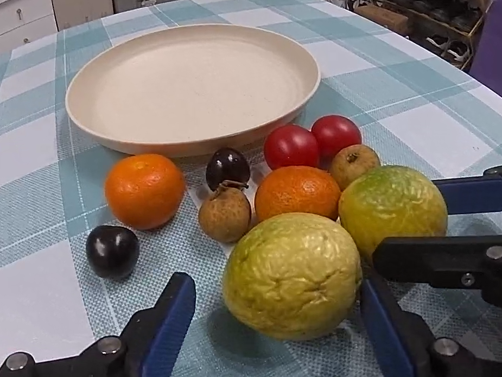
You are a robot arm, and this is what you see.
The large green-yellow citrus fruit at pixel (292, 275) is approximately 4.6 cm in width.
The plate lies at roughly 25.7 cm from the camera.
